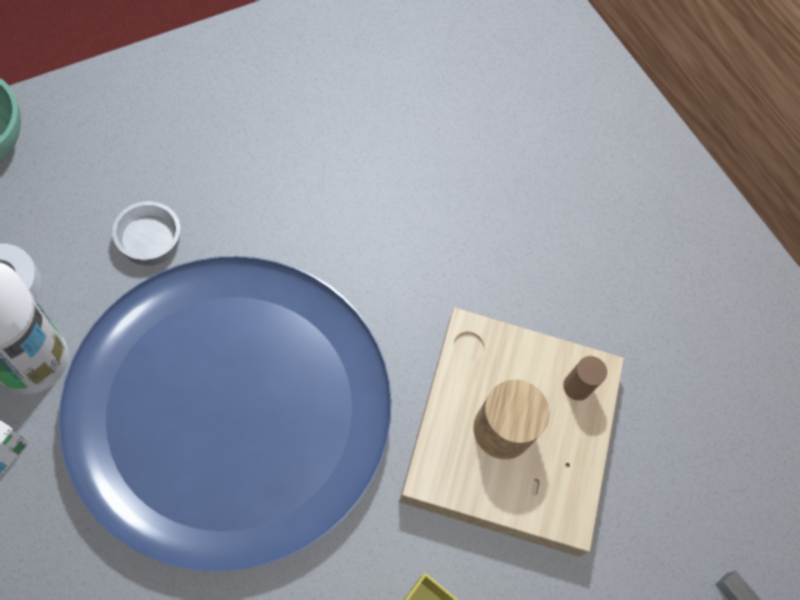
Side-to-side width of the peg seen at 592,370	2.5cm
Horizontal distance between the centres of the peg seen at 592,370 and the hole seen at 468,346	9.9cm
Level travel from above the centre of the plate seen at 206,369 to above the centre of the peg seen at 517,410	22.8cm
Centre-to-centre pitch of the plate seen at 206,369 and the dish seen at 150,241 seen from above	18.1cm
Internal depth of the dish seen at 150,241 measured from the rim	1.5cm
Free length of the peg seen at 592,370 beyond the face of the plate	4.2cm
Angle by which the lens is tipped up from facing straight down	25°
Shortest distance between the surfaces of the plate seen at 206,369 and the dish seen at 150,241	1.7cm
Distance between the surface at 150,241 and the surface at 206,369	13.6cm
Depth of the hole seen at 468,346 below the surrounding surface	0.4cm
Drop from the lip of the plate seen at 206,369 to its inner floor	1.8cm
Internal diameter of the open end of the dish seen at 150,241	5.2cm
